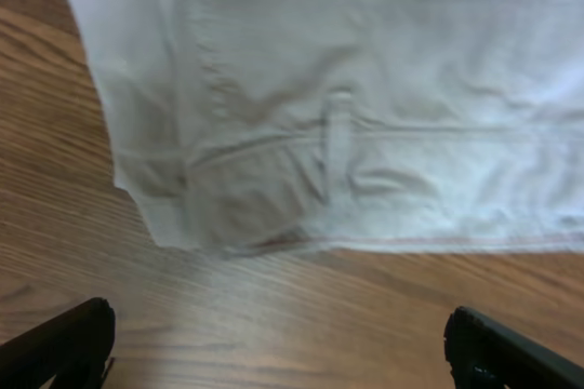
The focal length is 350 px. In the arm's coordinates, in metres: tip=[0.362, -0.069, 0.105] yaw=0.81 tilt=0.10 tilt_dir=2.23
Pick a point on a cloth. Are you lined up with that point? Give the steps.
Cloth: pixel (369, 124)
Spot straight below the gripper: (279, 184)
Offset right in the image ≈ 0.049 m
Offset up in the image ≈ 0.034 m
Image right, in the arm's axes = (cos(yaw), sin(yaw)) = (cos(0.81), sin(0.81)) = (0.689, 0.724)
Image up, in the arm's axes = (-sin(yaw), cos(yaw)) = (-0.724, 0.689)
Move = offset right * image right + offset up * image up = 0.049 * (0.689, 0.724) + 0.034 * (-0.724, 0.689) = (0.009, 0.059) m
Goal = tip + move = (0.362, -0.069) + (0.009, 0.059) = (0.371, -0.010) m
Length of the move = sqrt(0.009^2 + 0.059^2) = 0.060 m
Lined up (within 0.02 m)? 0.060 >= 0.02, so no
